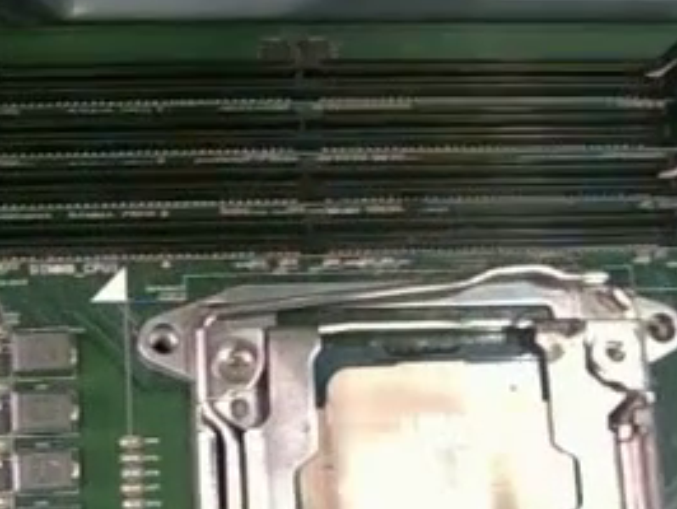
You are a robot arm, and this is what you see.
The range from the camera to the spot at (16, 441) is 17cm.
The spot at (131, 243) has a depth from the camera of 19cm.
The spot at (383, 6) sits 21cm from the camera.
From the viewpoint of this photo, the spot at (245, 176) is 19cm away.
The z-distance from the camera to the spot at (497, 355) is 19cm.
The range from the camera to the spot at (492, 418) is 19cm.
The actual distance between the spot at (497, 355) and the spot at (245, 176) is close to 6cm.
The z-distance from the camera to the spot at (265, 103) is 20cm.
